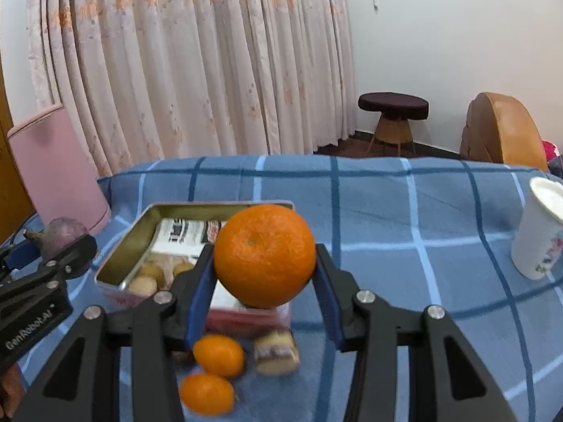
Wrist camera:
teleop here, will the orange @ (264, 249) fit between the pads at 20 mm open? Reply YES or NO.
NO
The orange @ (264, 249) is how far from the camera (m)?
0.093 m or so.
